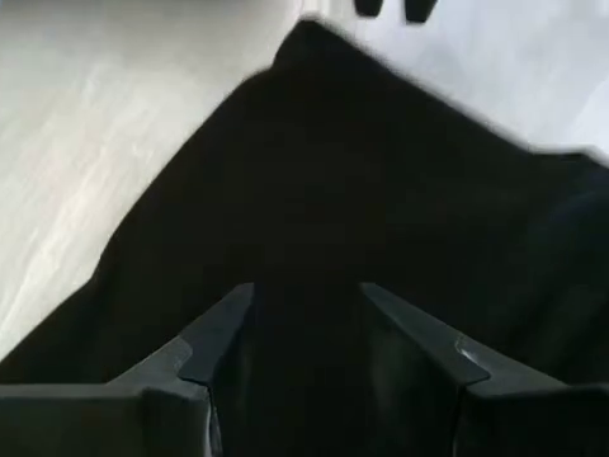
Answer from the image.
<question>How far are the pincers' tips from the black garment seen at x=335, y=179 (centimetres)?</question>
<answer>The distance from the fingertips to the black garment is 11.7 cm.</answer>
